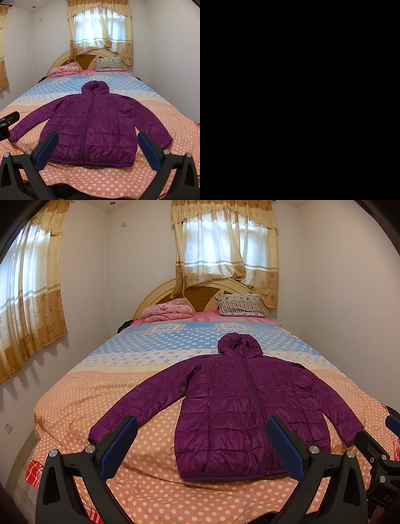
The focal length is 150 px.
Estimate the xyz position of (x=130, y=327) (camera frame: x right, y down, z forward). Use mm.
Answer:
(-655, -411, 1301)

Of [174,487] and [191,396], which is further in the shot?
[191,396]

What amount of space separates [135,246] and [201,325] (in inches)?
60.60

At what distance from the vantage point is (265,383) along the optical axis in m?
0.441

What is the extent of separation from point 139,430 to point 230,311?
149.7 centimetres

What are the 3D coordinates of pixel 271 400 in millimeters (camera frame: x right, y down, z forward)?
(182, 74, 356)

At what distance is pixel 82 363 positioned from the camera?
2.212 ft

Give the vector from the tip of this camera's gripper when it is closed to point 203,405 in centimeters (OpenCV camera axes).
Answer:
(0.9, 5.0, 23.3)

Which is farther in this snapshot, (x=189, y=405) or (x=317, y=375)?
(x=317, y=375)

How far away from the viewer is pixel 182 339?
2.869ft

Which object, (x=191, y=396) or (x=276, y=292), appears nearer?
(x=191, y=396)

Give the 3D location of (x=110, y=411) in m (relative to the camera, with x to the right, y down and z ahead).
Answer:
(-0.245, 0.109, 0.356)

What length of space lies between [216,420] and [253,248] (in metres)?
1.988

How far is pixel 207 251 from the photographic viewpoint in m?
1.373

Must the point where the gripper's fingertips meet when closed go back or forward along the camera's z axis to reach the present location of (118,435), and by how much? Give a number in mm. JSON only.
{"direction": "back", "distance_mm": 53}

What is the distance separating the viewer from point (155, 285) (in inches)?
64.90

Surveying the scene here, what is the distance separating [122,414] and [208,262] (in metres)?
1.778

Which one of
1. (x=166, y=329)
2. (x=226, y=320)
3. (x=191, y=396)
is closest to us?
(x=191, y=396)

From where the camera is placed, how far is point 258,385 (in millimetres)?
434

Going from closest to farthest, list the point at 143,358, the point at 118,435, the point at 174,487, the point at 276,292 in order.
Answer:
the point at 118,435, the point at 174,487, the point at 143,358, the point at 276,292

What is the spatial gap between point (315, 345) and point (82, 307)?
9.239ft

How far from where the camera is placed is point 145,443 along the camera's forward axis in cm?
29.1

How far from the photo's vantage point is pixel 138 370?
1.917ft

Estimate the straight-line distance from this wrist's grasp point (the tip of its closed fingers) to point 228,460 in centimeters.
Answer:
17.8

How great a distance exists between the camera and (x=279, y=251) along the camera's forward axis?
129.3cm

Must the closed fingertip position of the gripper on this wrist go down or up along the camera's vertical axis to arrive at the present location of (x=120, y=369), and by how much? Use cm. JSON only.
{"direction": "up", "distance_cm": 4.2}

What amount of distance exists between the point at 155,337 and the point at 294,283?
184.8 cm
